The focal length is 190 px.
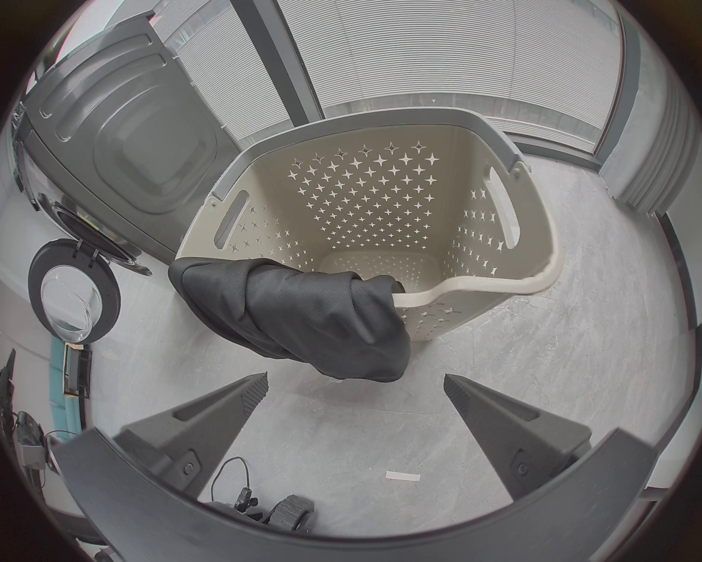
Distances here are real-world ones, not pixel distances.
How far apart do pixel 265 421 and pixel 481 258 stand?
59.1 centimetres

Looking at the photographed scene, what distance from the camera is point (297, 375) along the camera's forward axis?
1.427 ft

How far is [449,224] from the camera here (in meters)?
0.331

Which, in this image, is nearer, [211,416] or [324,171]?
[211,416]

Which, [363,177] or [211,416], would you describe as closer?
[211,416]

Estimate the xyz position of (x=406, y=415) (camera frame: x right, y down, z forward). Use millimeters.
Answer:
(115, 286, 343)

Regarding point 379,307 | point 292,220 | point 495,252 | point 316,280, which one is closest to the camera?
point 379,307

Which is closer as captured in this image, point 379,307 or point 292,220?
point 379,307

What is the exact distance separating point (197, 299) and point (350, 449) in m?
0.428

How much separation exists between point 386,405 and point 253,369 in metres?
0.369

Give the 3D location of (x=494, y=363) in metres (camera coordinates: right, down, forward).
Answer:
(0.313, 0.183, 0.335)

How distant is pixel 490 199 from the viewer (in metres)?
0.179

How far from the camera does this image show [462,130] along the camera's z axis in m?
0.182

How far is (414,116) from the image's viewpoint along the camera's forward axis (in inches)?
7.65

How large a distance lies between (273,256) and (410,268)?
0.328m

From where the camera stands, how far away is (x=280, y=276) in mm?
157

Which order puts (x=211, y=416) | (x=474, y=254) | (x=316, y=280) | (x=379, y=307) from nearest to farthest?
(x=211, y=416) → (x=379, y=307) → (x=316, y=280) → (x=474, y=254)

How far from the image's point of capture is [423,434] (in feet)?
1.040

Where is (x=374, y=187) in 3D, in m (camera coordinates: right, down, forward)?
(0.039, -0.166, 0.317)

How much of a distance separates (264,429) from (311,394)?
18.0cm

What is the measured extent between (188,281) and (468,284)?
0.752ft

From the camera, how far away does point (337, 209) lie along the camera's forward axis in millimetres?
384

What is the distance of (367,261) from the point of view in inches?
20.19
